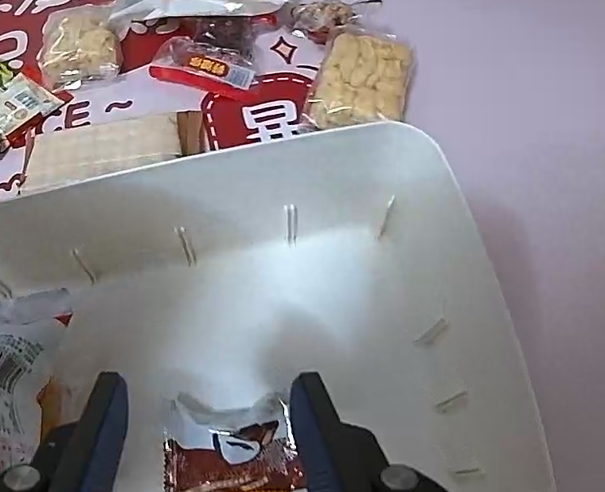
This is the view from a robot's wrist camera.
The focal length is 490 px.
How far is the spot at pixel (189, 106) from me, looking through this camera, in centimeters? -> 33.6 centimeters
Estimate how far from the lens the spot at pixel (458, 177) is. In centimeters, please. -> 31.7 centimeters
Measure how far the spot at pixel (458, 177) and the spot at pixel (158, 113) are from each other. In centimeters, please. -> 21.6 centimeters
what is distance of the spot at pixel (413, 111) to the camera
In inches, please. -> 13.5 inches
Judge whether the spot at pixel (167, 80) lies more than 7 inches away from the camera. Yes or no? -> yes
